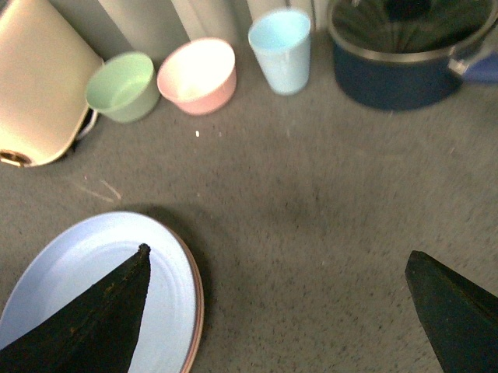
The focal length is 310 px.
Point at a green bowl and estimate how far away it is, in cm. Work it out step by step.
Position in the image: (123, 93)
Edges: (86, 97), (155, 80)
Size in the image = √((155 − 86)² + (97 − 80)²) = 71 px
True size ≈ 11.1 cm
Distance from the camera = focal length × true size ÷ size in the image = 310 × 11.1 ÷ 71 = 48.5 cm
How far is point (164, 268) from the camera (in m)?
0.325
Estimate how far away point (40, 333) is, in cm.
6.3
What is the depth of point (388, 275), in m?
0.284
